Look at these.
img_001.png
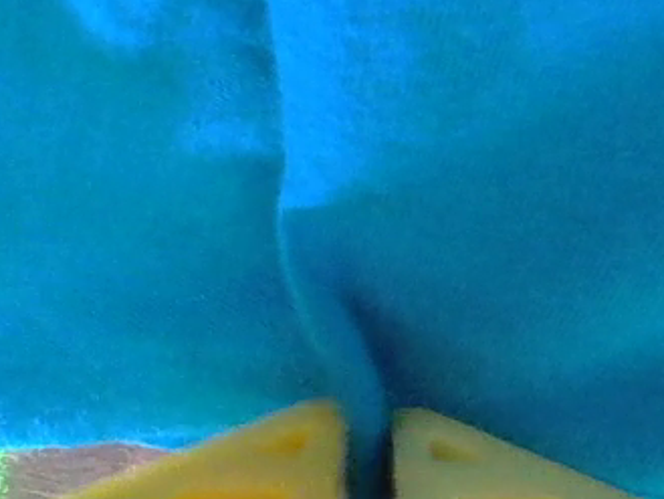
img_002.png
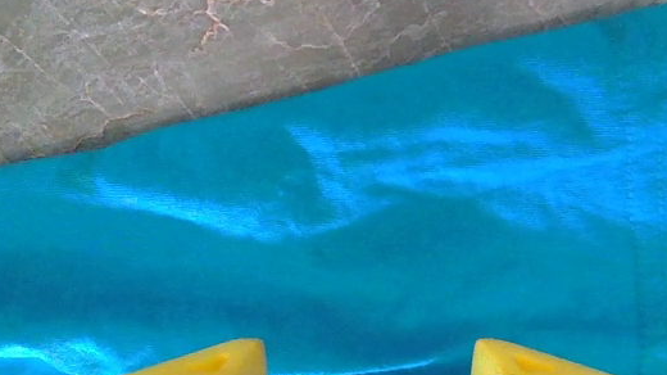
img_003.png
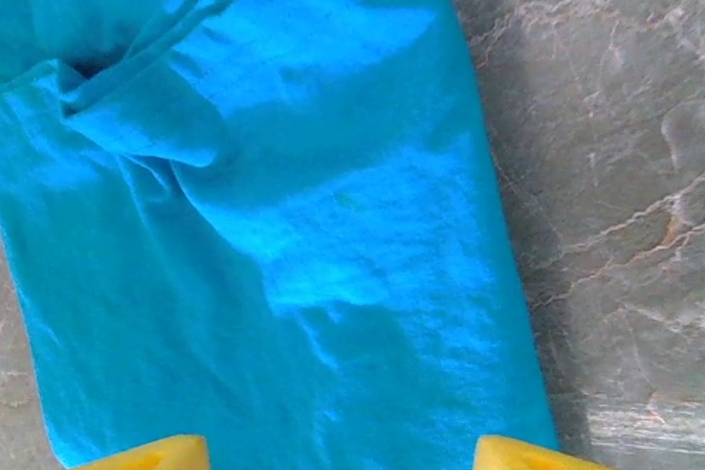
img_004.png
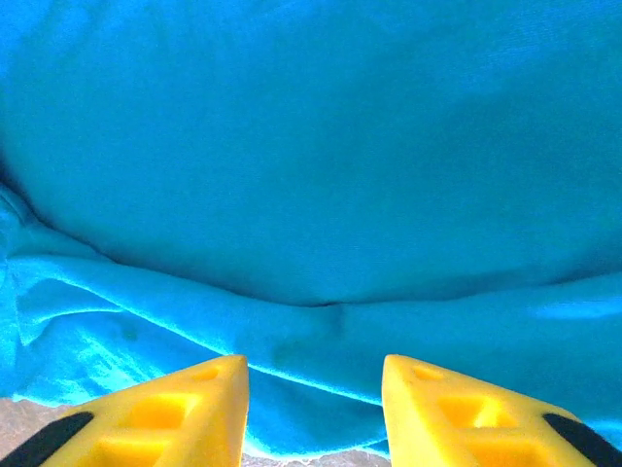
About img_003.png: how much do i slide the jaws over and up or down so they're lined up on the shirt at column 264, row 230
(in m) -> Slide 0.024 m left and 0.002 m up.
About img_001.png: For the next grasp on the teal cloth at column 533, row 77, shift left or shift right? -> Should be right.
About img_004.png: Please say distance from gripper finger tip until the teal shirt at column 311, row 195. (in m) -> Roughly 0.070 m.
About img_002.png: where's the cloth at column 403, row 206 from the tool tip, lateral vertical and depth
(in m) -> The fingertips need to go 0.009 m right, 0.007 m up and 0.048 m forward.
